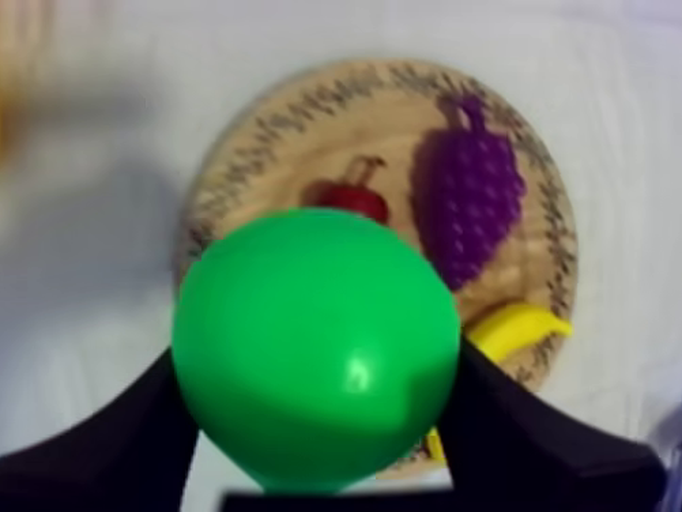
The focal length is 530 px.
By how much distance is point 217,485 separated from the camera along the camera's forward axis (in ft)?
1.26

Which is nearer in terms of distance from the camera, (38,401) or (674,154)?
(38,401)

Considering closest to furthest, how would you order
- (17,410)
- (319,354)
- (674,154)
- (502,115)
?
1. (319,354)
2. (17,410)
3. (502,115)
4. (674,154)

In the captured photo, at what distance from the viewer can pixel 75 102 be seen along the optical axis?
13.27 inches

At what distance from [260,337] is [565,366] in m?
0.43

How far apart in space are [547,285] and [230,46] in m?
0.33

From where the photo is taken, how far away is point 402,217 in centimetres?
40.5

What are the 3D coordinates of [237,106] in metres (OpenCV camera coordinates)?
(-0.074, -0.108, 0.367)

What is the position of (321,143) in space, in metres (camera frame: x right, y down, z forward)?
(-0.013, -0.081, 0.377)

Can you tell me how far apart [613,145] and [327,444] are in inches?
18.33

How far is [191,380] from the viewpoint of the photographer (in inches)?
4.30

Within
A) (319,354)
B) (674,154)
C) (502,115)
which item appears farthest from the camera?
(674,154)

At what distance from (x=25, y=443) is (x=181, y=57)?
325mm

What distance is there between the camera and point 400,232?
406 mm

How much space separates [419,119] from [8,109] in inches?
12.43

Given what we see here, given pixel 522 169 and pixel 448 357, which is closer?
pixel 448 357

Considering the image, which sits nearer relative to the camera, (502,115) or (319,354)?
(319,354)

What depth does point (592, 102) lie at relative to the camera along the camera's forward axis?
0.45 metres

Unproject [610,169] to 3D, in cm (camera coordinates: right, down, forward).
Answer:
(26.1, -8.3, 45.6)

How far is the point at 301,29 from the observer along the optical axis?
372 millimetres

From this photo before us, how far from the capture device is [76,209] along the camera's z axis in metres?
0.34

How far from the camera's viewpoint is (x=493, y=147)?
1.198ft

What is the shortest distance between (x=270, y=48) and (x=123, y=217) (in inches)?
6.48
